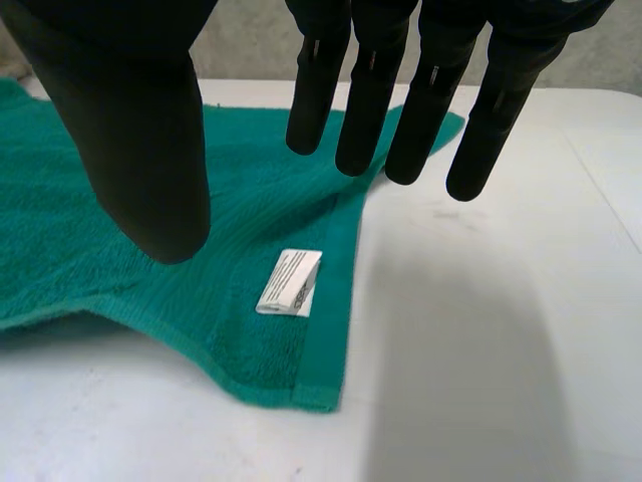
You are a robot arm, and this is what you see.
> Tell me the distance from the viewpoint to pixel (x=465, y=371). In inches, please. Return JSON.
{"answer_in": 7.1}
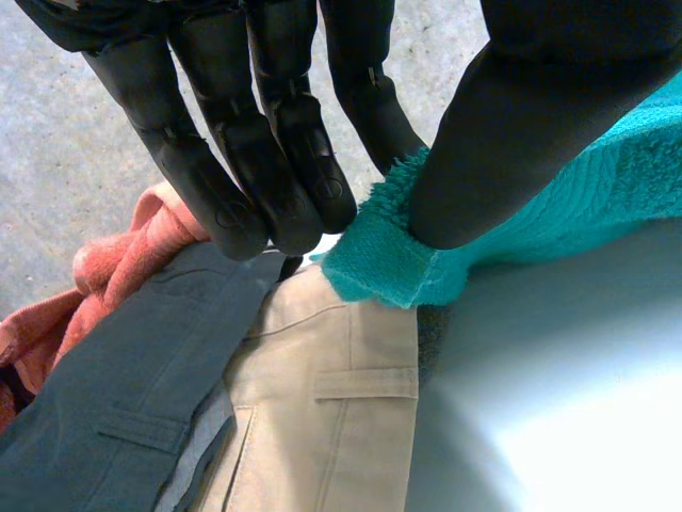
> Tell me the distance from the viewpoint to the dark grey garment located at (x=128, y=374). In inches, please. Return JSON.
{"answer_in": 9.7}
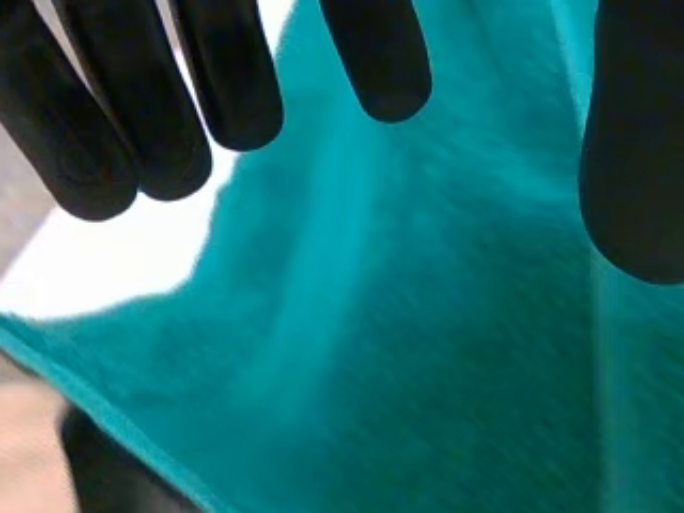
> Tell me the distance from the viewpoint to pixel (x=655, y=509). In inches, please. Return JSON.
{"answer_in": 6.7}
